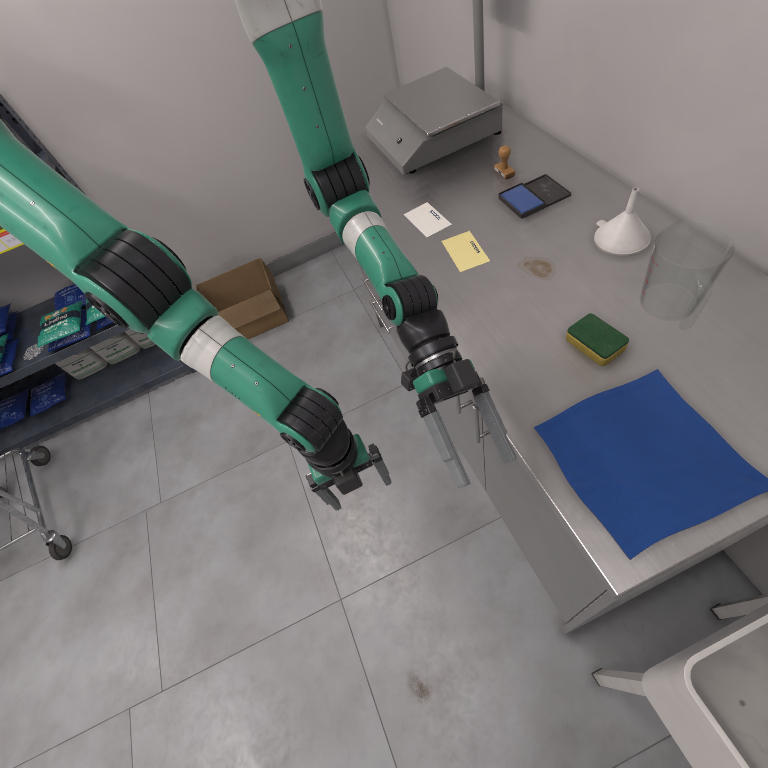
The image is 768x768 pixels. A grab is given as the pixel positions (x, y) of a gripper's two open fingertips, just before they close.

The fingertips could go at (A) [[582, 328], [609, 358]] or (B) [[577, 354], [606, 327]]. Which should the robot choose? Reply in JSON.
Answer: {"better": "B", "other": "too_narrow"}

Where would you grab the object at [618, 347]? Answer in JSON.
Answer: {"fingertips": [[588, 362], [630, 344]]}

